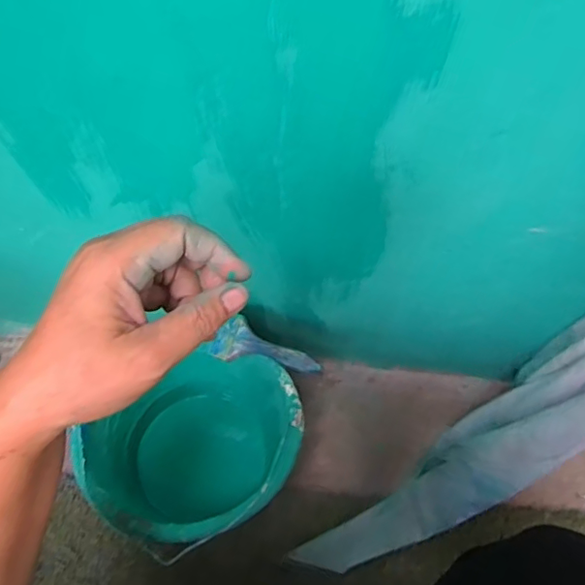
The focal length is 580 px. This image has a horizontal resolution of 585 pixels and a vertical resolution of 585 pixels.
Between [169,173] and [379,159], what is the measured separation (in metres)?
0.194

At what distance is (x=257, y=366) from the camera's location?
0.738m

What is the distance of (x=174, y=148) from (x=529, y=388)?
0.468 m

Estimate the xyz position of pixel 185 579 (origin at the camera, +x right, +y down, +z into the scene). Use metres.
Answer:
(-0.132, 0.355, 0.716)

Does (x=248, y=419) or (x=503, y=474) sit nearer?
(x=503, y=474)

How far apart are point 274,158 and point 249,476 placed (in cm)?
41.6

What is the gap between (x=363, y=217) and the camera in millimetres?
563

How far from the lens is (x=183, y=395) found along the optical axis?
0.751m

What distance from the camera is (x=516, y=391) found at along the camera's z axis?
2.252 ft

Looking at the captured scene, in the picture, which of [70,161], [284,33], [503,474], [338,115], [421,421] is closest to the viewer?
[284,33]

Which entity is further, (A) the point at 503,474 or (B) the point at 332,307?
(B) the point at 332,307

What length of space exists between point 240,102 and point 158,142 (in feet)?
0.308

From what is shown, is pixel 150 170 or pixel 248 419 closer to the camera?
pixel 150 170

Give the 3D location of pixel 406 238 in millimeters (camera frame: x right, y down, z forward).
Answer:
(115, -54, 586)

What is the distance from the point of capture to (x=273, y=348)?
677 mm

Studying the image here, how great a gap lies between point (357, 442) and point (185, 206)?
0.412 meters

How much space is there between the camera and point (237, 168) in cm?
52.1

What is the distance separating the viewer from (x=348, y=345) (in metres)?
0.808

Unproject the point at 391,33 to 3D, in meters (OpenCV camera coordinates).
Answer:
(0.068, -0.177, 0.394)

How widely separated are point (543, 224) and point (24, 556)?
0.485m

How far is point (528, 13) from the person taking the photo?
370 mm

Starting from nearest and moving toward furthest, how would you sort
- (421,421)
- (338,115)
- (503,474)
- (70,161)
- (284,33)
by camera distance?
(284,33) → (338,115) → (70,161) → (503,474) → (421,421)

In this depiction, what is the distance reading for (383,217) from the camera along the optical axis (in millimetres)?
560
